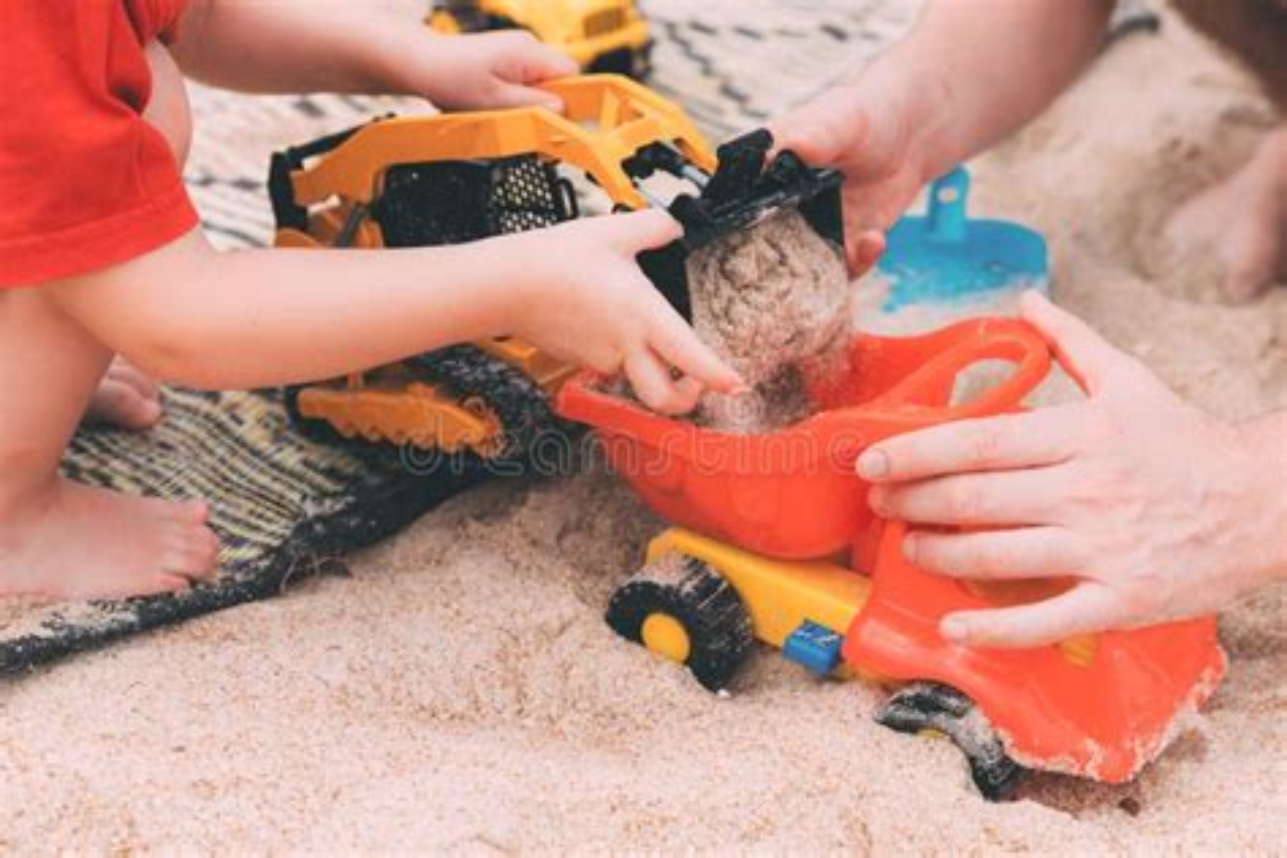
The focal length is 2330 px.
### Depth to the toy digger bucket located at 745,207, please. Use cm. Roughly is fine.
Approximately 113 centimeters.

